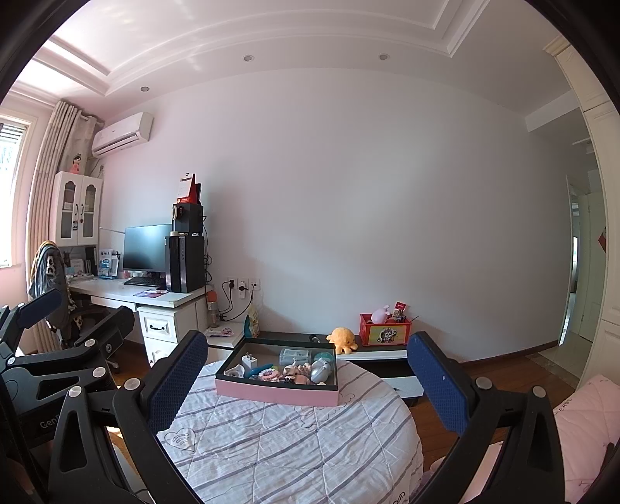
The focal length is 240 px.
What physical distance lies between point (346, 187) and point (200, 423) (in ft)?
5.243

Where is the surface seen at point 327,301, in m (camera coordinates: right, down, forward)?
(0.153, 0.248, 1.663)

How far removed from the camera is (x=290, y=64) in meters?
1.500

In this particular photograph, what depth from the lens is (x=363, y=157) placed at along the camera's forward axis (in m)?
1.591

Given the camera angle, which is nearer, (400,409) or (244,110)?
(400,409)

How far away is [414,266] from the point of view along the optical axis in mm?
1615

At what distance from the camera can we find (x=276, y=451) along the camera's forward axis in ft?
1.043

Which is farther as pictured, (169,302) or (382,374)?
(382,374)

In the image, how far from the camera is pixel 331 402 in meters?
0.456

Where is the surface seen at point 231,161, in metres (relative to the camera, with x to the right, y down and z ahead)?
(-0.566, -0.791, 1.641)

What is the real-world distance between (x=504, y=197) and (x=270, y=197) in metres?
2.050

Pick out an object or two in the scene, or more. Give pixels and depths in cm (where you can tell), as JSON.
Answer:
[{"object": "pink cushion", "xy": [585, 411]}, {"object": "striped quilt", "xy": [287, 438], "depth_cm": 35.3}, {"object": "grey rounded toy", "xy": [320, 369], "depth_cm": 54.4}, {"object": "white charger plug", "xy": [250, 361], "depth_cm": 55.8}, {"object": "orange plush", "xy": [342, 339], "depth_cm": 138.4}, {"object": "red toy box", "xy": [382, 333], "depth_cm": 145.0}]

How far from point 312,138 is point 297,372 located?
160.3 centimetres

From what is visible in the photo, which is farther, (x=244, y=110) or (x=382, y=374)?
(x=244, y=110)

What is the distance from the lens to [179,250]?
4.445 ft

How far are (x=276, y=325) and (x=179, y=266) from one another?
2.604 feet

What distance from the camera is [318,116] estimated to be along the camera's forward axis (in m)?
1.587

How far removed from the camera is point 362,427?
1.238 ft
